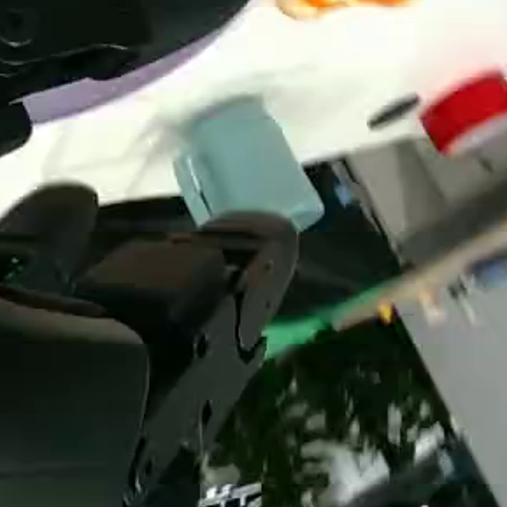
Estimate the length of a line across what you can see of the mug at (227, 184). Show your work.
Actual size ~ 8.5 cm
Edges: (187, 208), (289, 150)
Size in pixels = sqrt((289 - 187)**2 + (208 - 150)**2) = 117 px
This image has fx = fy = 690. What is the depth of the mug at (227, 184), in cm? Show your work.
Depth = focal length * actual size / size in pixels = 690 * 8.5 / 117 = 50.1 cm
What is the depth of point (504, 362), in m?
2.33
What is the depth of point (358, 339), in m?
3.75
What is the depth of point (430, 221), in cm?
198.5
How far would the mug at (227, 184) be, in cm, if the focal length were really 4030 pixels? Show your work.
Depth = focal length * actual size / size in pixels = 4030 * 8.5 / 117 = 292.8 cm
